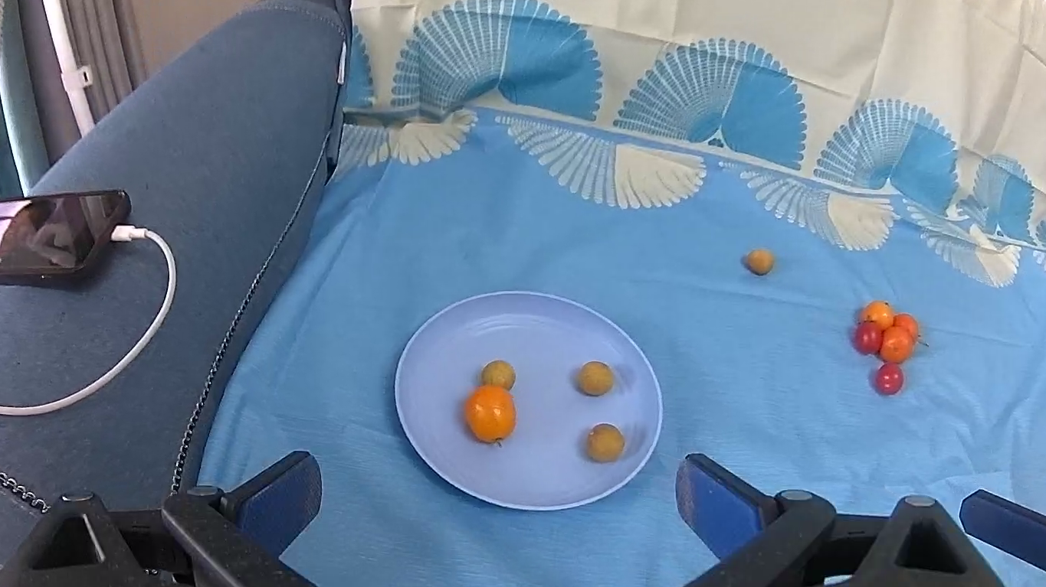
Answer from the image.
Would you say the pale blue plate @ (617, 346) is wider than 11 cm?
Yes.
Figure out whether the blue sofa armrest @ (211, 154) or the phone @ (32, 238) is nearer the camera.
The phone.
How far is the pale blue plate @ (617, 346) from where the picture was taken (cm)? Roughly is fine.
Roughly 45 cm.
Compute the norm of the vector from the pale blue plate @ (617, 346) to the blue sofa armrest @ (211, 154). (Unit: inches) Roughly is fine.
Roughly 14 in.
